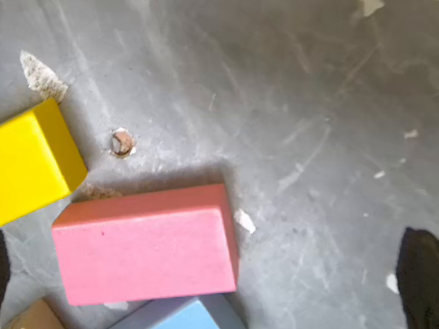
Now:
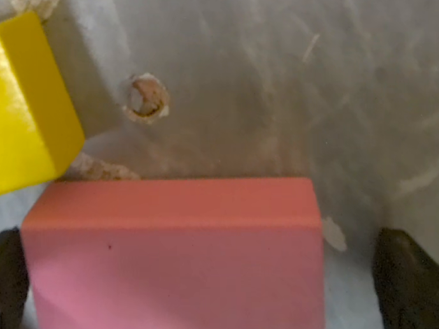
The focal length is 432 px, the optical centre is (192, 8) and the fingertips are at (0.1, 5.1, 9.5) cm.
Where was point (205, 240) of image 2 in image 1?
[157, 224]
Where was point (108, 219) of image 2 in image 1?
[102, 219]
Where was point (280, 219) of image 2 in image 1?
[201, 207]
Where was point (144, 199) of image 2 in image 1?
[123, 205]
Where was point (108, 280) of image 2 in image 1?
[103, 257]
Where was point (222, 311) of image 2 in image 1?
[172, 270]
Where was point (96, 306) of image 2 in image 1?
[97, 276]
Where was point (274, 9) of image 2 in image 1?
[188, 82]
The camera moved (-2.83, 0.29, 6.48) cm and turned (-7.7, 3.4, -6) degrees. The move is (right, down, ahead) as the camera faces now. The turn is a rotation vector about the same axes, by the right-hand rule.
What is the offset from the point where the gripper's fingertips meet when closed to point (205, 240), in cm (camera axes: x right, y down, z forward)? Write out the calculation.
In image 1: (157, 224)
Lens distortion: small
Corrected for the turn = (157, 224) rotated by (7.7, -3.4, 6) degrees = (115, 151)
Disparity in x = 115 - 205 = -90 px
Pixels from centre = 115 - 192 = -77 px
Depth = (focal length * move right - pixels from centre * move ahead) / disparity = (432 * (-2.83) - (-77) * 6.48) / (-90) = (-1222.56 - (-498.96)) / (-90) = -723.6 / (-90) = 8.0 cm
Right of the camera ~ 0.2 cm
Down from the camera ~ 4.0 cm
From the fingertips = (right, down, depth) - fingertips = (0.2, 4.0, 8.0) - (0.1, 5.1, 9.5) = (0.1, -1.1, -1.5) cm
Between the fingers? maybe
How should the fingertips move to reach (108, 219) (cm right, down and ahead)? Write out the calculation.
In image 1: (102, 219)
Lens distortion: small, but non-square pixels can throw off triangulation
Estimated depth ~ 8.7 cm
Right of the camera ~ -1.7 cm
Down from the camera ~ 3.9 cm
From the fingertips = (right, down, depth) - fingertips = (-1.7, 3.9, 8.7) - (0.1, 5.1, 9.5) = (-1.8, -1.2, -0.8) cm
Between the fingers? maybe
